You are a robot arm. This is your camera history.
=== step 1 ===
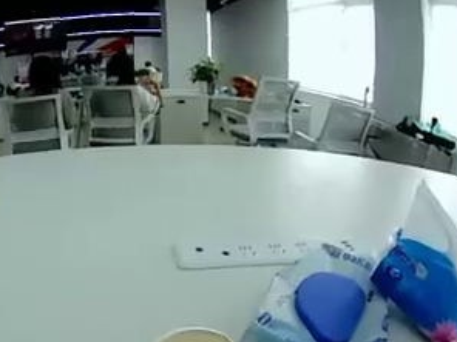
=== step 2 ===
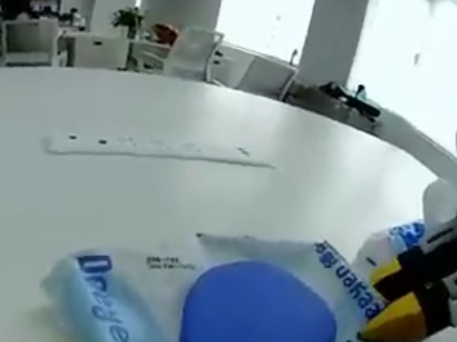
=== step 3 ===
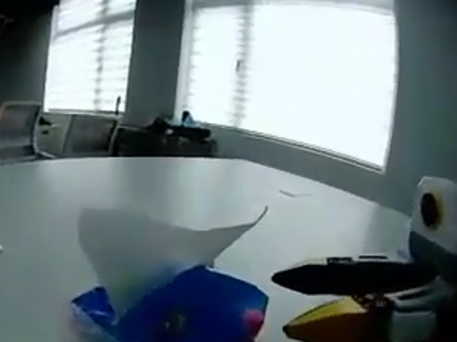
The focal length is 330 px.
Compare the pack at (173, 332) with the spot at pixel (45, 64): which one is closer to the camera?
the pack at (173, 332)

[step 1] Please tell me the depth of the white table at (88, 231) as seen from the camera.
0.41 m

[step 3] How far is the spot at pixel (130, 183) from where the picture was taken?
0.75 m

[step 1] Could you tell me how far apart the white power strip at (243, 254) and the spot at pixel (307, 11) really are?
4.85 m

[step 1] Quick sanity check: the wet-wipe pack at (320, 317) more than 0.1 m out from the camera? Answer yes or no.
yes

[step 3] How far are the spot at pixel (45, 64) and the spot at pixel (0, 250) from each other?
4.43 m

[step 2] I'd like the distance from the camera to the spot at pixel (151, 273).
0.16 m

